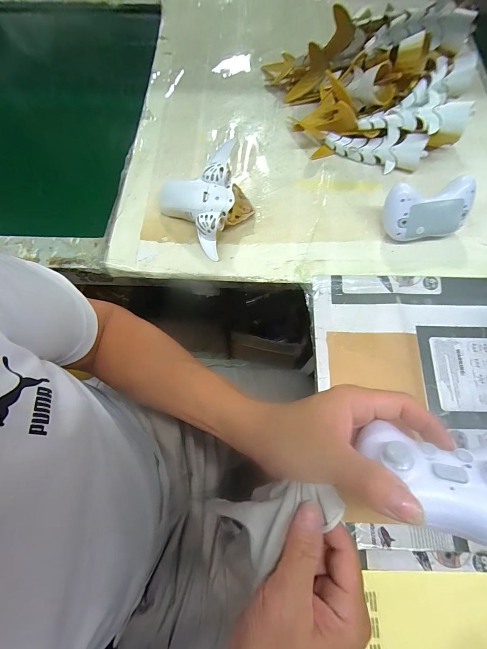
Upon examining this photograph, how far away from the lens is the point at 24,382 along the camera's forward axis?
0.205 meters

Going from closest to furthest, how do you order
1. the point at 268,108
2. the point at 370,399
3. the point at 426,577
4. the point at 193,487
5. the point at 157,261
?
1. the point at 370,399
2. the point at 426,577
3. the point at 157,261
4. the point at 193,487
5. the point at 268,108

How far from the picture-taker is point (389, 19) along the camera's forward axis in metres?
0.427

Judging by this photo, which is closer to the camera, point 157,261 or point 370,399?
point 370,399

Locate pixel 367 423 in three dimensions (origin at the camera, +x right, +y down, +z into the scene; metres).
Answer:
(0.101, 0.081, 0.247)

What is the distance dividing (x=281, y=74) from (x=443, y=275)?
44.6 centimetres

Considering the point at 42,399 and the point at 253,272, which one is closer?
the point at 42,399

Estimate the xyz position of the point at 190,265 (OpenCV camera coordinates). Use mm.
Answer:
(-72, -80, 411)

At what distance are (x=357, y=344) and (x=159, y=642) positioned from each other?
0.466 metres

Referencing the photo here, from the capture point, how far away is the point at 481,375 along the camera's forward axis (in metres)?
0.368

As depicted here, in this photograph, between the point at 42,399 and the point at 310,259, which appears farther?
the point at 310,259

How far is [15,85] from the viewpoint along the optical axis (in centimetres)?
68.1

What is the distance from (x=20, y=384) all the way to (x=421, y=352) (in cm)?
41.0

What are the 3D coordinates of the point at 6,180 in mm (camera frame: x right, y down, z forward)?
(-675, -410, 860)

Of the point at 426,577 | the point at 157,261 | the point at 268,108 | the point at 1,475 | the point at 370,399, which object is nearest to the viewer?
the point at 1,475

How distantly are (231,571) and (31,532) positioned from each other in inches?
13.74

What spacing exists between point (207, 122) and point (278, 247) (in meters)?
0.280

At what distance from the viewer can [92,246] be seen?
0.429 m

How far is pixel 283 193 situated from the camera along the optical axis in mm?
465

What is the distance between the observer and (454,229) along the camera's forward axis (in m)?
0.404

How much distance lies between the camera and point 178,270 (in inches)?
16.01

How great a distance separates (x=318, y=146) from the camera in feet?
1.625

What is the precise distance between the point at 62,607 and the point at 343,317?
14.49 inches
